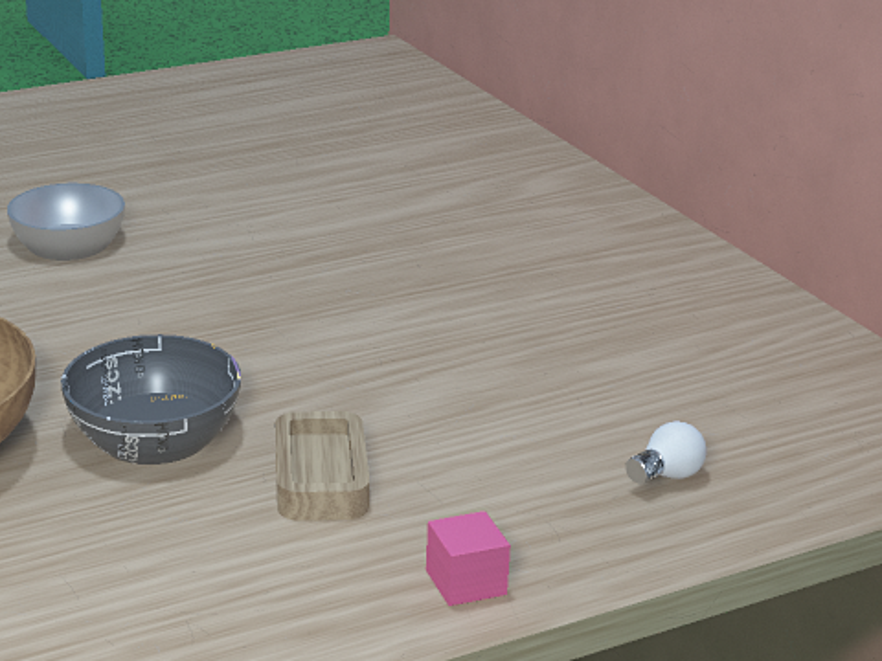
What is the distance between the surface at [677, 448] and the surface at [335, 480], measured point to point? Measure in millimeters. 205 mm
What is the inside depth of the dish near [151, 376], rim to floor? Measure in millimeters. 35 mm
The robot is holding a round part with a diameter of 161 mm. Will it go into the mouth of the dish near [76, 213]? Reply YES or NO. NO
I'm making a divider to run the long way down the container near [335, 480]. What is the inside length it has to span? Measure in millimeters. 73 mm
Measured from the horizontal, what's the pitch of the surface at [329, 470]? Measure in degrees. 0 degrees
